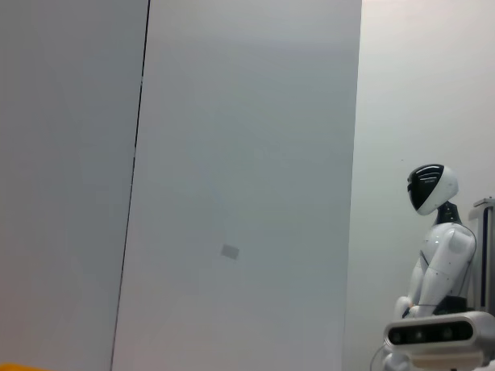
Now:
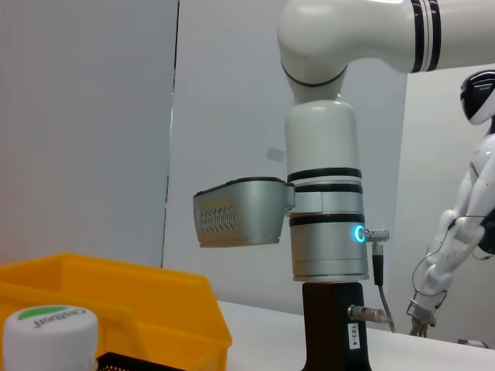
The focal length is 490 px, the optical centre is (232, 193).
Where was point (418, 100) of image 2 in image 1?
[369, 189]
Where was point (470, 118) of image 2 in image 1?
[417, 209]
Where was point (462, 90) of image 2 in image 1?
[409, 183]
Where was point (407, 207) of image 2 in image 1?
[363, 293]
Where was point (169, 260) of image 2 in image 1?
[119, 360]
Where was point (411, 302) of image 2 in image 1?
out of view
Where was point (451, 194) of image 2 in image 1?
[404, 280]
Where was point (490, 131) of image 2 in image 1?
[437, 222]
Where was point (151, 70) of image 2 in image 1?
[109, 169]
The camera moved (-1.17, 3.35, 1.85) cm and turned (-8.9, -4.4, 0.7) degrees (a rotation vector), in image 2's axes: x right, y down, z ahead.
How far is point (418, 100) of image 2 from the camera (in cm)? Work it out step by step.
Match in image 1: (369, 189)
Lens distortion: small
Without the rotation = (369, 189) rotated by (8.9, 4.4, -0.7) degrees = (412, 109)
Shift in y = 109 - 100 = 9 px, too small to triangulate
Depth by eye ≈ 241.1 cm
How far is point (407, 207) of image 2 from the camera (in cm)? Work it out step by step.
Match in image 1: (363, 293)
Lens distortion: small
Without the rotation = (363, 293) rotated by (8.9, 4.4, -0.7) degrees = (402, 215)
Shift in y = 215 - 207 = 8 px, too small to triangulate
Depth by eye ≈ 245.6 cm
